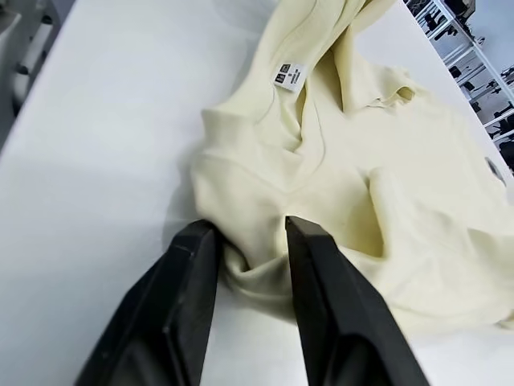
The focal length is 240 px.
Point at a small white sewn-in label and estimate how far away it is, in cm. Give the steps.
Location: (288, 76)
Opposite edges: (277, 70), (304, 81)
Span in the image = √((304 − 277)² + (81 − 70)²) = 29 px
Real span ≈ 1.8 cm
Distance = focal length × real span ÷ span in the image = 240 × 1.8 ÷ 29 = 14.9 cm
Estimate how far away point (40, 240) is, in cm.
7.5
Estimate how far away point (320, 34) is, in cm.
16.0
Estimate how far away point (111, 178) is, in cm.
9.2
